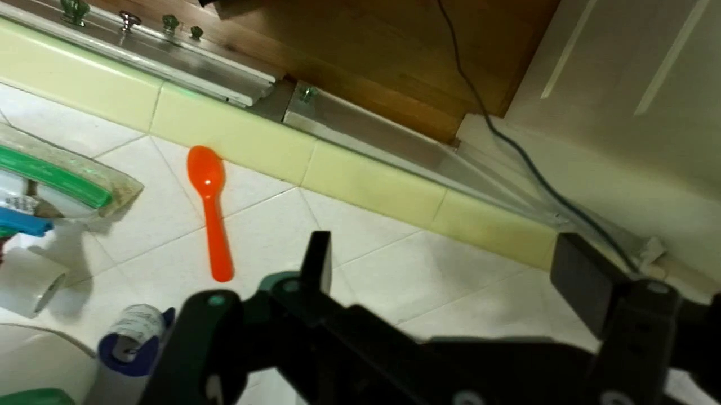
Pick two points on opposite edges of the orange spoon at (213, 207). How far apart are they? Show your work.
Actual size ≈ 15.3 cm
Endpoints: (200, 146), (229, 280)
Size in the image = √((229 - 200)² + (280 - 146)²) = 137 px
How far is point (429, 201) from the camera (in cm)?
46.5
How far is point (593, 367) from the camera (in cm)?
7.7
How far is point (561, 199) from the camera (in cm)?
85.3
